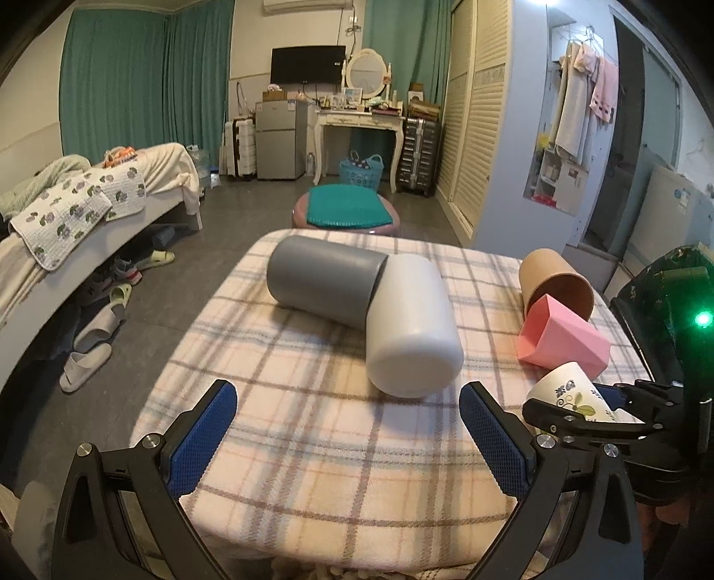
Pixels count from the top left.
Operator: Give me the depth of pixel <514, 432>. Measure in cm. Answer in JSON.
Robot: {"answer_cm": 6.8}
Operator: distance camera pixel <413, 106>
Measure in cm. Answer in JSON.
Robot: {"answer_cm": 179.3}
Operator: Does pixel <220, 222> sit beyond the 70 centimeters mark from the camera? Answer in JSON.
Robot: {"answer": true}
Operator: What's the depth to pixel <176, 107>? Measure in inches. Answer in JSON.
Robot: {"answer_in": 86.7}
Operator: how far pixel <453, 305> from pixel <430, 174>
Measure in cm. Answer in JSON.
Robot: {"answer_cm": 224.2}
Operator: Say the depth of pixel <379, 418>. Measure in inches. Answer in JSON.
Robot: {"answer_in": 7.3}
